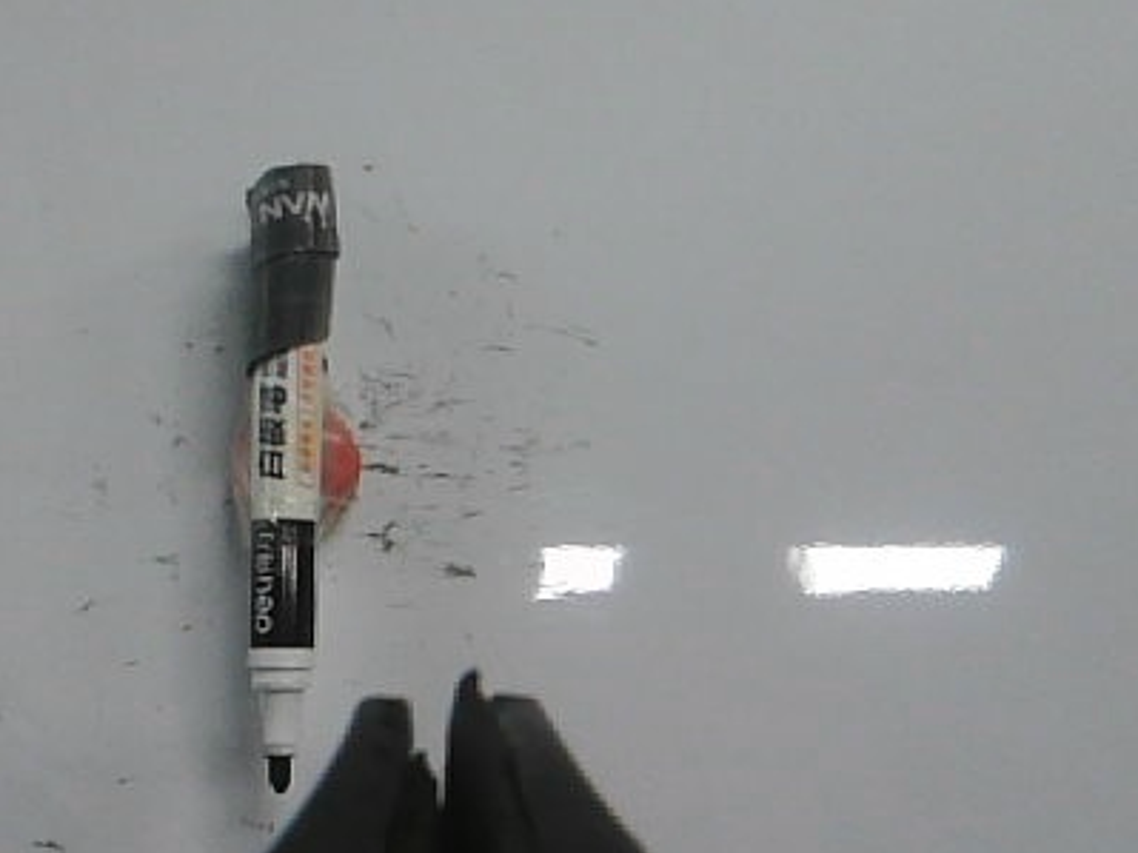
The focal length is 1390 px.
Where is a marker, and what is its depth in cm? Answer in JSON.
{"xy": [292, 201], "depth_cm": 31.1}
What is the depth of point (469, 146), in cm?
34.3
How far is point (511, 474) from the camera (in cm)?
33.3
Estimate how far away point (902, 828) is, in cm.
32.6
